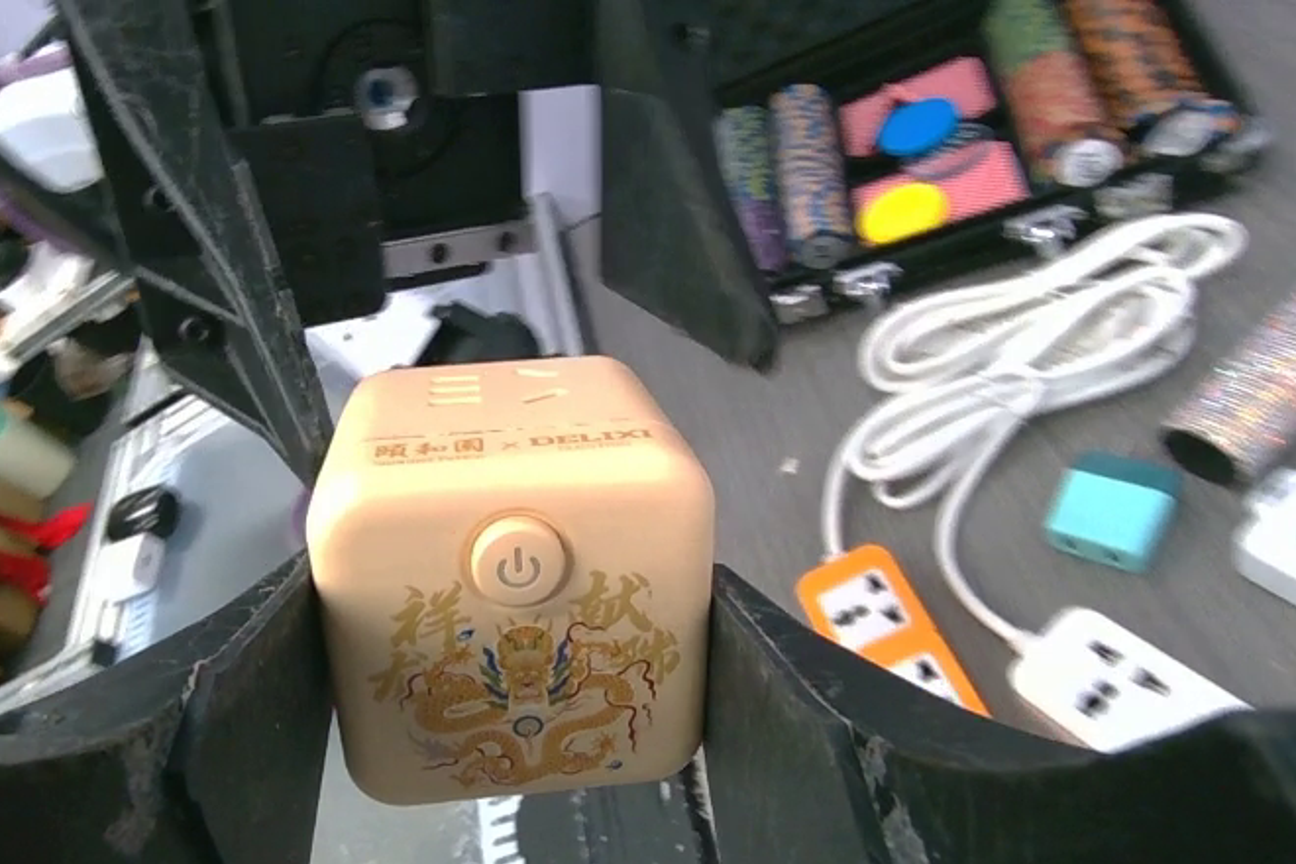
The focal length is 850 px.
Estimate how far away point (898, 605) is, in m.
0.40
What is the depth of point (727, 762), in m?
0.12
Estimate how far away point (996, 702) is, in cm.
38.8
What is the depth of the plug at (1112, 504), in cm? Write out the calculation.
Real span ≈ 5.0 cm
Endpoints: (1097, 560), (1126, 456)
Span in pixels = √((1126 - 1097)² + (560 - 456)²) = 108 px
Depth = focal length × real span / span in pixels = 850 × 5.0 / 108 = 39.4 cm
